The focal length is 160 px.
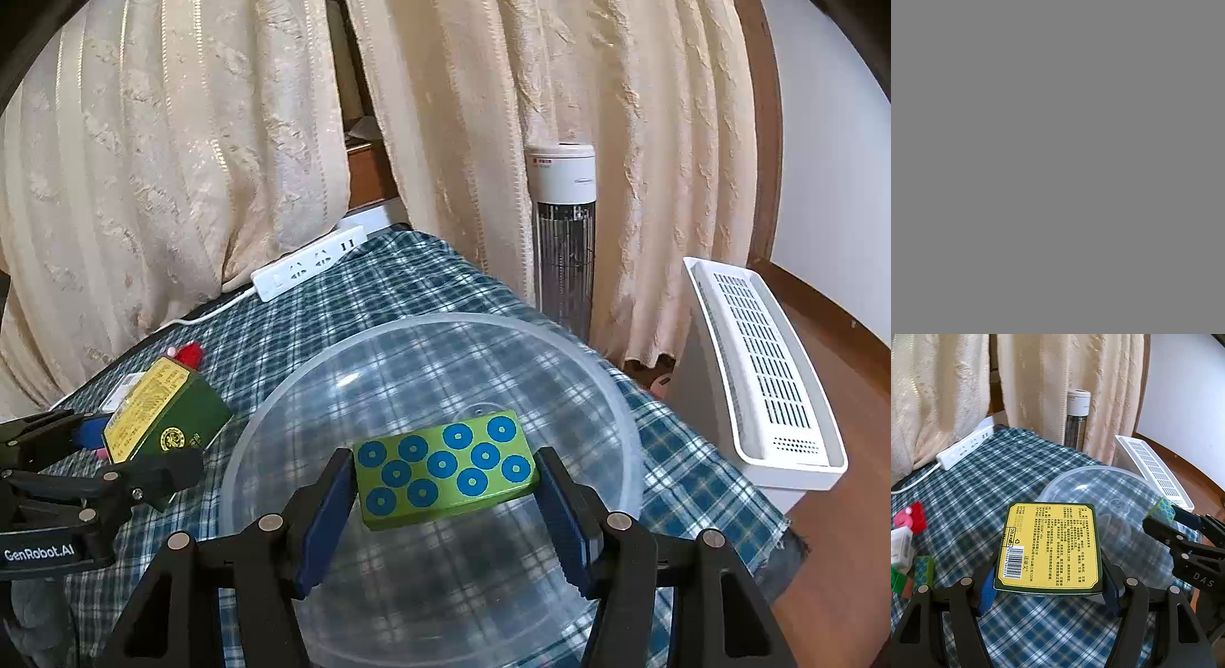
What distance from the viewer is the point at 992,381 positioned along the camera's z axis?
14.66 inches

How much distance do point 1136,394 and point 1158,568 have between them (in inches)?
52.09

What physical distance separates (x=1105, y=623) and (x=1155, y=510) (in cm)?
14.4

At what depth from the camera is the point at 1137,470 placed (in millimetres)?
583

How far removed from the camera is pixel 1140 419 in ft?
6.373

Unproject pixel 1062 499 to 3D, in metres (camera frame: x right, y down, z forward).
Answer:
(0.007, -0.001, 0.258)

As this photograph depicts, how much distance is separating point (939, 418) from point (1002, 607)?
0.464 meters

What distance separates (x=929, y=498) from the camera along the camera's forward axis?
25.2 centimetres

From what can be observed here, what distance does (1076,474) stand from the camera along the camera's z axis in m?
0.262

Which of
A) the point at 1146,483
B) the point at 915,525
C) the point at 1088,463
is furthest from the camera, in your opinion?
the point at 1088,463

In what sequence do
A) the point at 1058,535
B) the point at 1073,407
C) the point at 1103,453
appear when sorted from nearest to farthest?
1. the point at 1058,535
2. the point at 1073,407
3. the point at 1103,453

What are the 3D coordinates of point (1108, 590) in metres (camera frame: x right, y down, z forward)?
(0.030, 0.051, 0.077)

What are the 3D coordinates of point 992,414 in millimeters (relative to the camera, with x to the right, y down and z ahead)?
(-223, -308, 459)

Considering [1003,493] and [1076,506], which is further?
[1003,493]

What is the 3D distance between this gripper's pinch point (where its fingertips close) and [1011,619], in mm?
101

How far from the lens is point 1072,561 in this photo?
8.9 cm

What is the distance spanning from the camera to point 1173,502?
1.504 ft

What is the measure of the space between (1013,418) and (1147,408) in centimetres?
222.2

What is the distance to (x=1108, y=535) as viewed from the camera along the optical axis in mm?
217

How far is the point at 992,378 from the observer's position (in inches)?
14.37

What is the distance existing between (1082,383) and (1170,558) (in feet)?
2.712

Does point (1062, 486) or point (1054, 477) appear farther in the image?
point (1054, 477)

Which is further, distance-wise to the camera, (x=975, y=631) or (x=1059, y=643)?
(x=1059, y=643)

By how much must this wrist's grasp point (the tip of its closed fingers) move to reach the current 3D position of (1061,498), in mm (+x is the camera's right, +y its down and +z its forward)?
(14, -46, 131)

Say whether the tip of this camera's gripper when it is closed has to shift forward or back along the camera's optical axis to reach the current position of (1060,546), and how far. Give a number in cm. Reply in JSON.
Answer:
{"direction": "back", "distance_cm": 3.4}

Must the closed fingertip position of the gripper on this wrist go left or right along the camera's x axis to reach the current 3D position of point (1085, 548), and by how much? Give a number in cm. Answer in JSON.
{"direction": "right", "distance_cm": 2.5}

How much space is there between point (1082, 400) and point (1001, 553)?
586 millimetres
